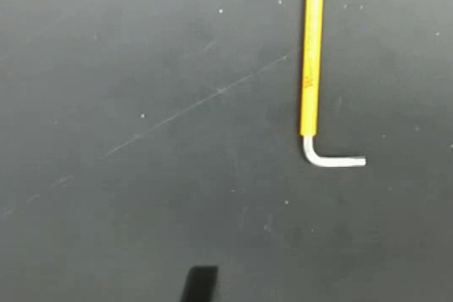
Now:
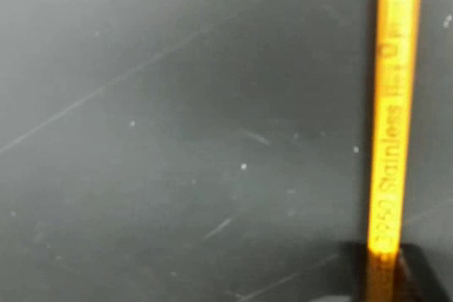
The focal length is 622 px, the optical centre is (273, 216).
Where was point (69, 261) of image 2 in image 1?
[124, 67]
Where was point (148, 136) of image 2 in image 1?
out of view
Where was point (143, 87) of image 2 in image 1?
out of view
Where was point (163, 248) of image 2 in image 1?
[176, 60]
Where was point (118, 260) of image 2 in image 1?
[151, 67]
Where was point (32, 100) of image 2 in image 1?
out of view
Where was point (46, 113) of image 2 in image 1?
out of view
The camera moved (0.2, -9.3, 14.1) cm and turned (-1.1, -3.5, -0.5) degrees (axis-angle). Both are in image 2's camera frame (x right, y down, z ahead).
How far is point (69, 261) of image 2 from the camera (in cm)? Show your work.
Same point in image 1: (124, 67)
Lens distortion: small
Without the rotation = (124, 67) rotated by (1.1, 3.5, 0.5) degrees = (164, 55)
Disparity in y = 55 − 261 = -206 px
Pixels from centre = 55 − 216 = -161 px
Depth = (focal length × move down − pixels from centre × move ahead) / disparity = (622 × (-9.3) − (-161) × 14.1) / (-206) = (-5784.6 − (-2270.1)) / (-206) = -3514.5 / (-206) = 17.1 cm
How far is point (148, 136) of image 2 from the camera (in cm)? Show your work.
Same point in image 1: out of view, so can't triangulate
Estimated depth ≈ 15.9 cm
